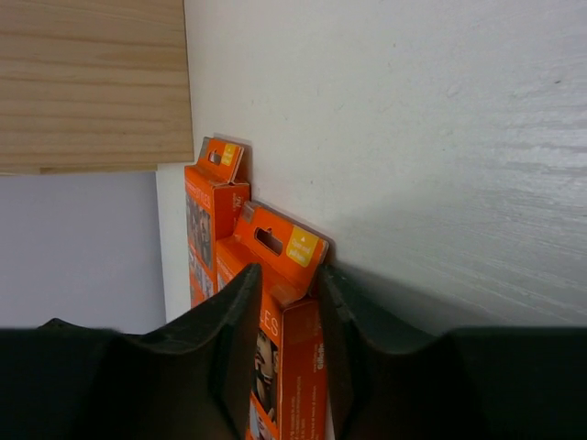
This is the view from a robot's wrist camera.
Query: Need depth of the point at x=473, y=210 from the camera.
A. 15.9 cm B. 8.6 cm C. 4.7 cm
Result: B
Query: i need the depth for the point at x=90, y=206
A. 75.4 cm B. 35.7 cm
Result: A
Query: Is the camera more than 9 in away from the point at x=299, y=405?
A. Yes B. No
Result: B
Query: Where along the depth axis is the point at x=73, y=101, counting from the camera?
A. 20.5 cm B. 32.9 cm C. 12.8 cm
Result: B
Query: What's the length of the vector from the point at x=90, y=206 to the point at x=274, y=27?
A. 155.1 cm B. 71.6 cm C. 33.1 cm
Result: B
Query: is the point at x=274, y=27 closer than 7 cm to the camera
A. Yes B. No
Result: B
